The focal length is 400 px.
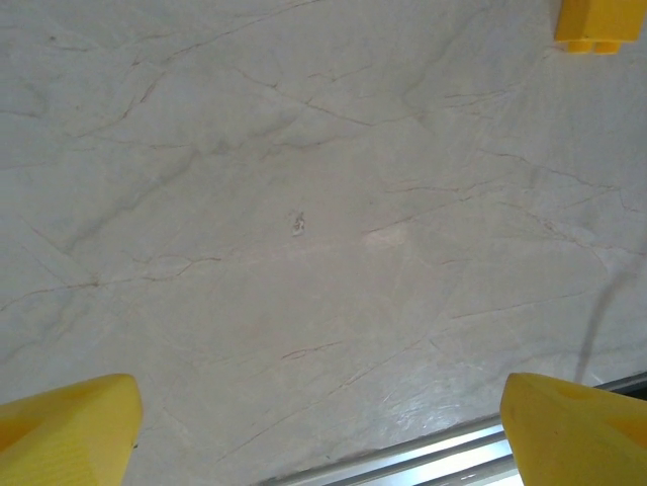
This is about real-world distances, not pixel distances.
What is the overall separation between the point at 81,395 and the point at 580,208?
251 mm

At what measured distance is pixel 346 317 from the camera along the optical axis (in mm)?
208

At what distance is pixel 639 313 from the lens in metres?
0.281

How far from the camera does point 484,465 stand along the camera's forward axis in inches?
11.97

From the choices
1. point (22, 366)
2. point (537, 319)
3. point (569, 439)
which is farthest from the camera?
point (537, 319)

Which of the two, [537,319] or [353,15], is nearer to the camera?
[353,15]

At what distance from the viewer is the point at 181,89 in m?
0.145

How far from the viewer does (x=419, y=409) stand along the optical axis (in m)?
0.254

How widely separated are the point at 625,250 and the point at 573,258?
0.042 m

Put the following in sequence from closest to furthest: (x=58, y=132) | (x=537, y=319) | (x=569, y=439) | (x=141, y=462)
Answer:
(x=569, y=439) → (x=58, y=132) → (x=141, y=462) → (x=537, y=319)

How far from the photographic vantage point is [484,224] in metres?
0.210

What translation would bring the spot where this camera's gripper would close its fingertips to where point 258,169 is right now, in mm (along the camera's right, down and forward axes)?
(-25, -66, 72)

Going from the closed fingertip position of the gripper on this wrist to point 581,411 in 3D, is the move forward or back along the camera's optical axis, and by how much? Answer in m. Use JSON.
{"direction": "back", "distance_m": 0.023}

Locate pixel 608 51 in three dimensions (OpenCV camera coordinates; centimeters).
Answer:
(13.0, -8.6, 17.6)

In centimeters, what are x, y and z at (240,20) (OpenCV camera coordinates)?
(-2.8, -8.0, 14.2)

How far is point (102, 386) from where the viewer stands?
0.266 feet

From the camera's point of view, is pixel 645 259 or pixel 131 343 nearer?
pixel 131 343

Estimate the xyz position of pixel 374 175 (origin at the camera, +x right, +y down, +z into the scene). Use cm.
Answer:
(2.6, -3.1, 18.0)

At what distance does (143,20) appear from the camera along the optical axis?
134mm

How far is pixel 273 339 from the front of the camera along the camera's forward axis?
201 mm

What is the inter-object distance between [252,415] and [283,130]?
5.99 inches

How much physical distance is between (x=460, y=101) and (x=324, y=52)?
0.221ft

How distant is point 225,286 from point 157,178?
0.184ft

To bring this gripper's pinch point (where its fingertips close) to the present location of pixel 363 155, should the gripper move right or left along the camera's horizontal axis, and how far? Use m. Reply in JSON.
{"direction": "right", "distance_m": 0.019}

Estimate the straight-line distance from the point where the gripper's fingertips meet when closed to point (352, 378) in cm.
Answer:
14.1

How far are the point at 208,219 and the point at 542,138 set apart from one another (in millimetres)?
167
